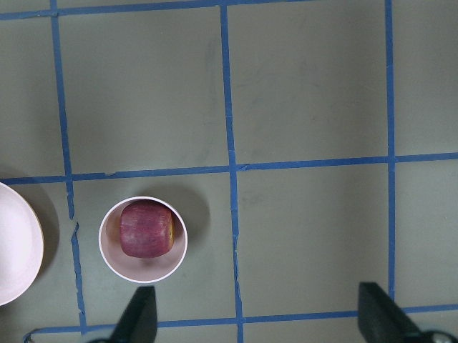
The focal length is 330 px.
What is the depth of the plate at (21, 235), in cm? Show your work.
True size: about 14.5 cm
Edge pixels: (21, 196), (21, 294)
Size in pixels = 294 - 196 = 98 px
Distance = focal length * true size / size in pixels = 330 * 14.5 / 98 = 48.8 cm
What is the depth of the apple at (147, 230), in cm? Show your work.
True size: about 8.1 cm
Edge pixels: (147, 199), (147, 257)
Size in pixels = 257 - 199 = 58 px
Distance = focal length * true size / size in pixels = 330 * 8.1 / 58 = 46.1 cm
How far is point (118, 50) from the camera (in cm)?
47.5
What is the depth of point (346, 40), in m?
0.475
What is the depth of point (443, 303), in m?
0.518
